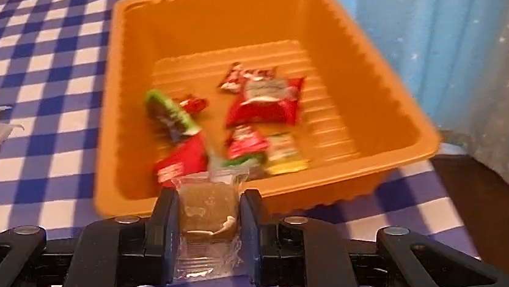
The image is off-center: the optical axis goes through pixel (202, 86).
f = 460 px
Please state where the candy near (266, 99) is relative to the camera as three numbers (x, y, z) in cm, using axes x forward, y left, z up. -> (36.6, -4.6, -0.7)
